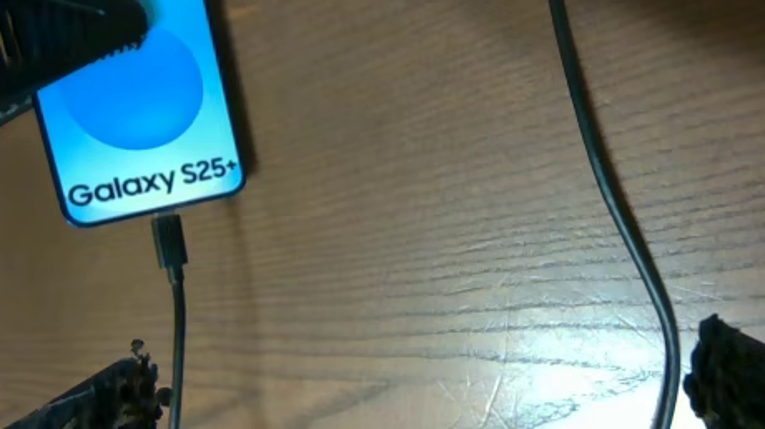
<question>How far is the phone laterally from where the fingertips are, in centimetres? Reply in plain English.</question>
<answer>Just about 11.6 centimeters left.</answer>
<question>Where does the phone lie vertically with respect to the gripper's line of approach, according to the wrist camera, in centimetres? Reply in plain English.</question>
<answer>Target offset 0.6 centimeters up.</answer>
